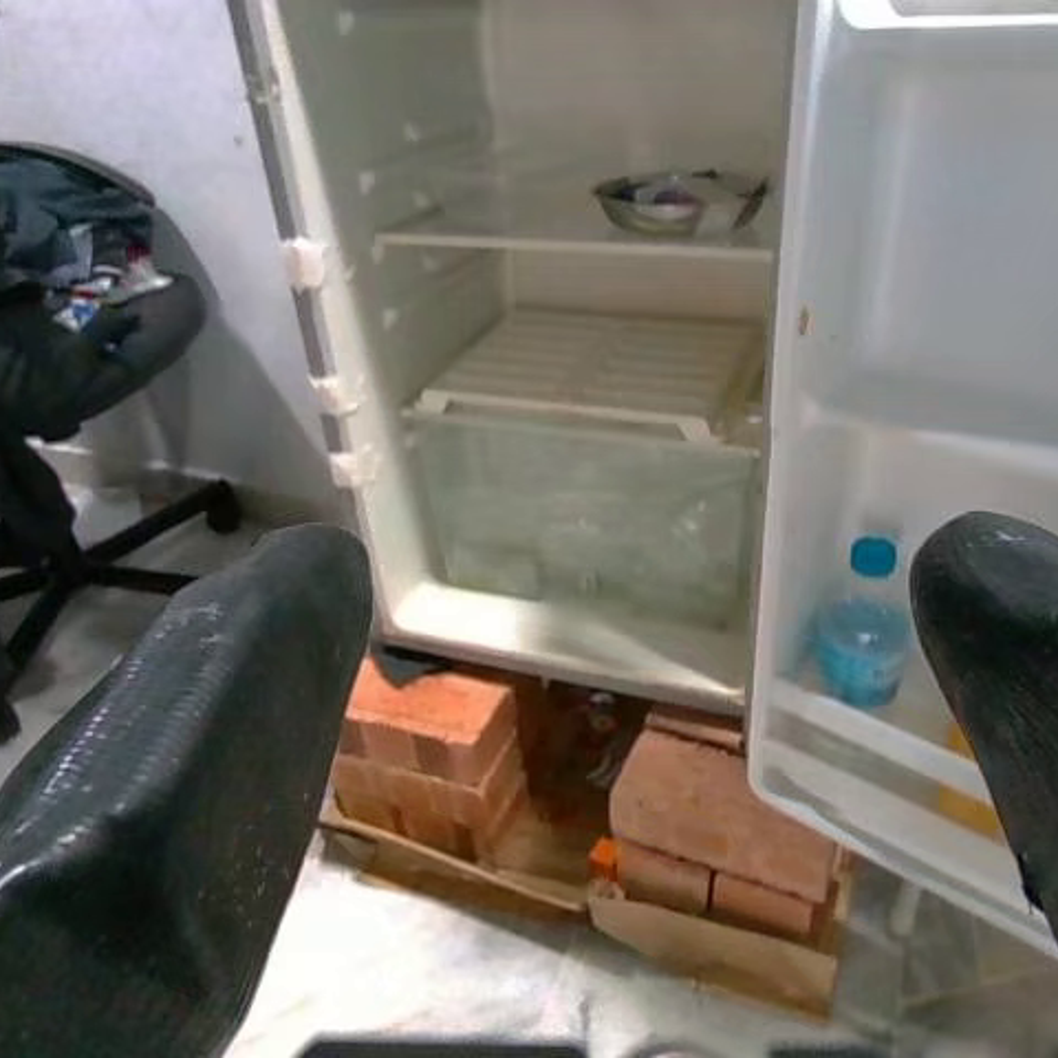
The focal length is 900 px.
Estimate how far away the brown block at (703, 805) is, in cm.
78.5
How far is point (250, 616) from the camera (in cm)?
7.3
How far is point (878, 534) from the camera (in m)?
0.597
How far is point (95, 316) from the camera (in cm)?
106.2
